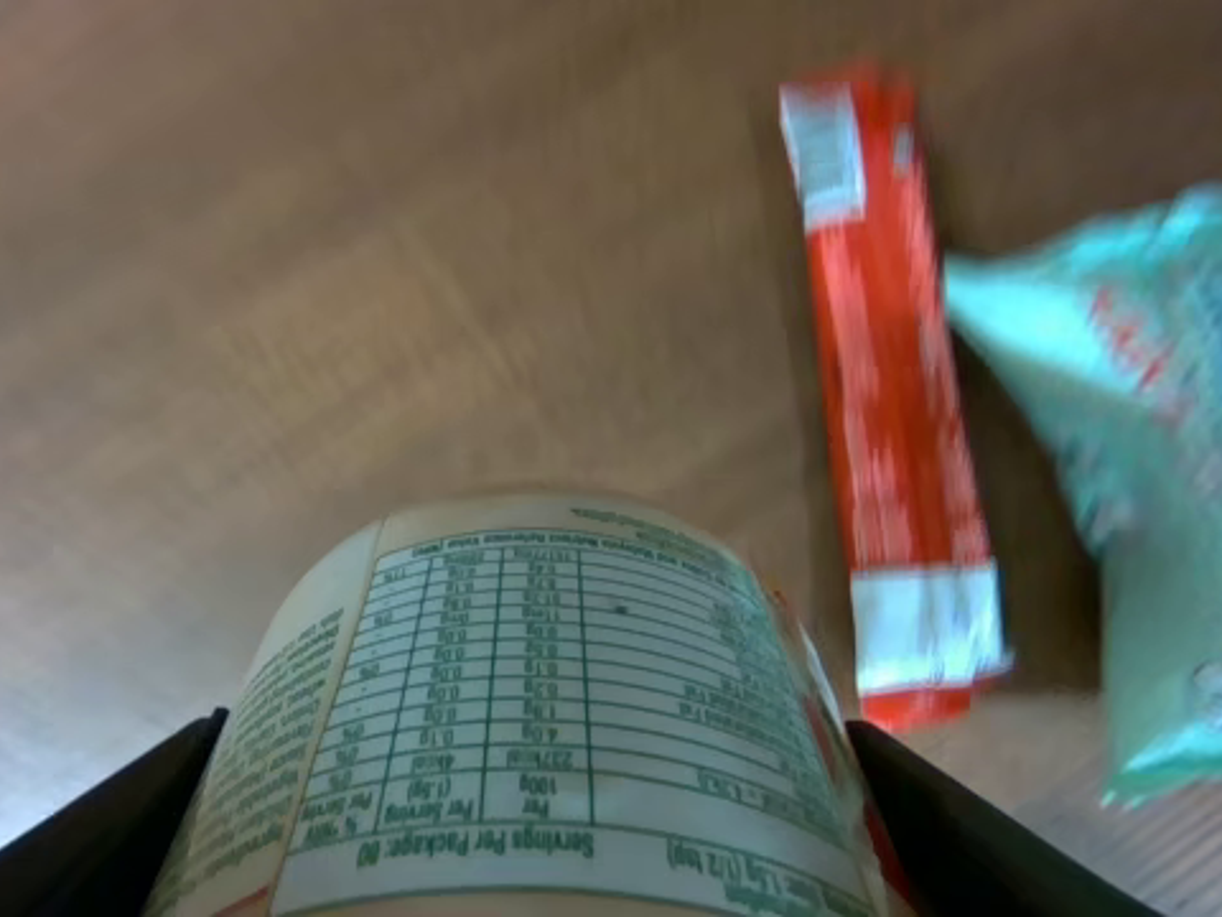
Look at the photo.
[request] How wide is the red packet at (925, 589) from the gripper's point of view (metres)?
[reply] The red packet at (925, 589): about 0.027 metres.
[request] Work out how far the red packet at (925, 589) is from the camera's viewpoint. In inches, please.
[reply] Depth: 6.7 inches.
